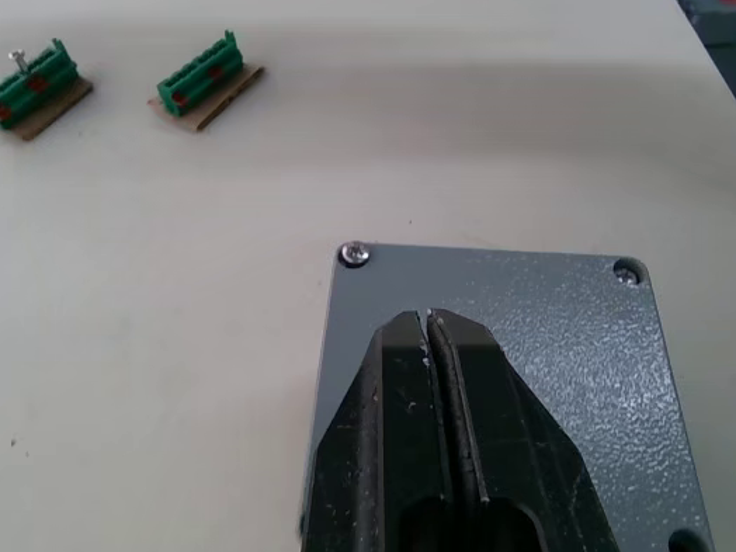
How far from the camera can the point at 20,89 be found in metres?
0.24

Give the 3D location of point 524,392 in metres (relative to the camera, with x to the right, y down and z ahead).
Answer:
(0.020, 0.015, 0.072)

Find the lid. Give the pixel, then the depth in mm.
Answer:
(555, 368), 117 mm

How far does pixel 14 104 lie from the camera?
0.786 ft

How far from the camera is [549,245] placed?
0.680 ft

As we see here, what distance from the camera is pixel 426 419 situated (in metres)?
0.07

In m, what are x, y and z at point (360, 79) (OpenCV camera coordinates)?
(-0.004, -0.094, 0.263)

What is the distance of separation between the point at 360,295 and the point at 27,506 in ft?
0.39

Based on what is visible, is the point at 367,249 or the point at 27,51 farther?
the point at 27,51

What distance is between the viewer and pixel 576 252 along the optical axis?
0.21 meters

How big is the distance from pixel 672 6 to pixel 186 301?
11.97 inches

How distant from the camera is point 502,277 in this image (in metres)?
0.13

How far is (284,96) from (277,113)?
0.01 m

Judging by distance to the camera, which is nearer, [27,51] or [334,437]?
[334,437]

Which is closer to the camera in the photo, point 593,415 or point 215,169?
point 593,415

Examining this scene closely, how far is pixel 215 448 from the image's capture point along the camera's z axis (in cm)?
16.4

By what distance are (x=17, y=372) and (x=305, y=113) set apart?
0.15 m

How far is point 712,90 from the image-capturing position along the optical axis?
26.2 cm
